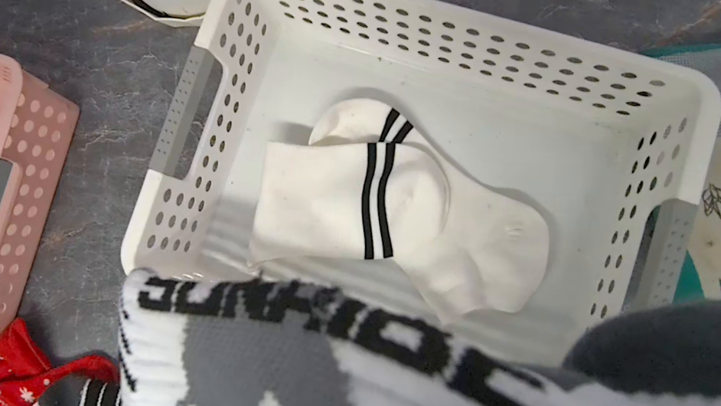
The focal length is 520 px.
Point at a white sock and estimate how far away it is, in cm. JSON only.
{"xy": [350, 200], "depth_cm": 36.4}
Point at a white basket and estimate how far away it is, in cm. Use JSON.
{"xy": [575, 123], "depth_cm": 35.0}
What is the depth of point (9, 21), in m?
0.46
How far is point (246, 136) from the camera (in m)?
0.40
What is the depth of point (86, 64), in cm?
43.6
